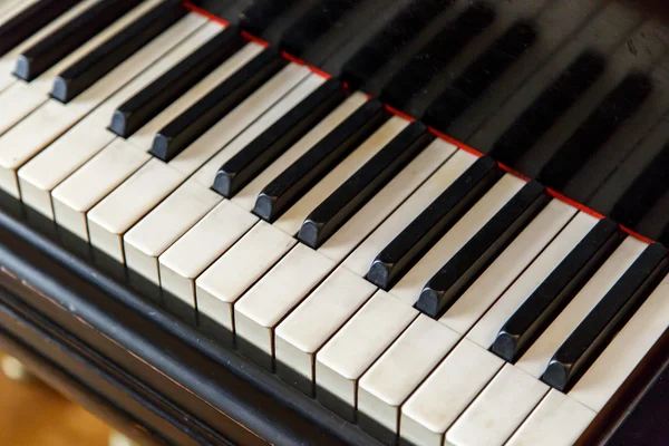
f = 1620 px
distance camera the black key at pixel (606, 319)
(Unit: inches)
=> 26.9in
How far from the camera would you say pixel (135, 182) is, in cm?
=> 74.0cm
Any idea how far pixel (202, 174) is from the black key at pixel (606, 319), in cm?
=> 19.7cm
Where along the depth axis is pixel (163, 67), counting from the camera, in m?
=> 0.797m
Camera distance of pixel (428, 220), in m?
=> 0.715m
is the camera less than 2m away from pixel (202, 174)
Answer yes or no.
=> Yes
